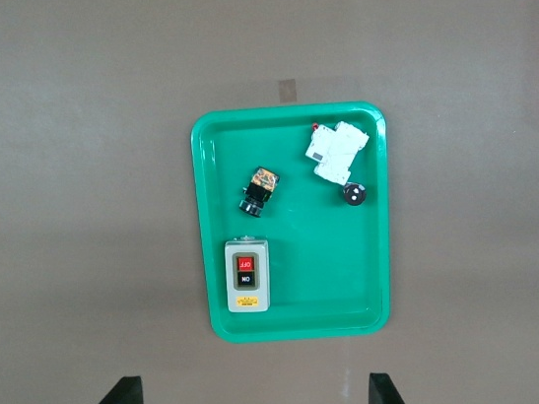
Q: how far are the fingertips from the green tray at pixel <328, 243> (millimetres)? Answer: ~412mm
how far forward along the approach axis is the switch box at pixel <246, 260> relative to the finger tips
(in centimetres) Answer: ~35.3cm
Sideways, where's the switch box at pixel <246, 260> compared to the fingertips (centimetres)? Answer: 3.8cm left
